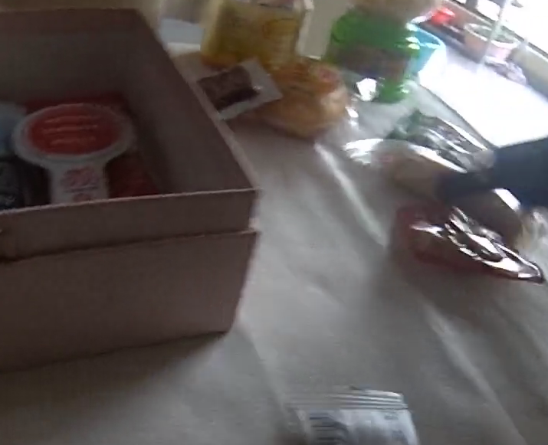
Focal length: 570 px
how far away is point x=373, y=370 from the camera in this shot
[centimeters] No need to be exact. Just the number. 23
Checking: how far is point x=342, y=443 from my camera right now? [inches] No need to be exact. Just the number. 7
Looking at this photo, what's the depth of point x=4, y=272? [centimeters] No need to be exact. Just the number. 16
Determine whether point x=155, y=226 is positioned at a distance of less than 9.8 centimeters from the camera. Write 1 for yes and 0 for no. 0
